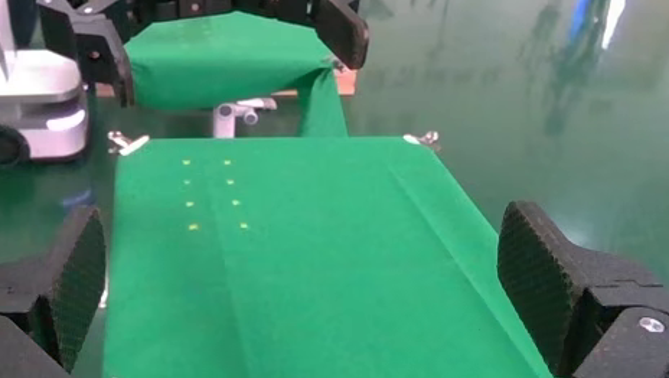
- the point at (x=362, y=185) depth value: 1.066 m
- camera distance the point at (x=15, y=101) minus the point at (x=244, y=152): 0.765 m
- deeper of the point at (x=329, y=100) and the bare green cloth at (x=299, y=280): The point at (x=329, y=100)
- the point at (x=58, y=65) camera range: 2.069 m
- measured distance the bare green cloth at (x=299, y=280) to the point at (x=15, y=101): 1.472 m
- the point at (x=244, y=152) / the point at (x=248, y=198) distance: 0.150 m
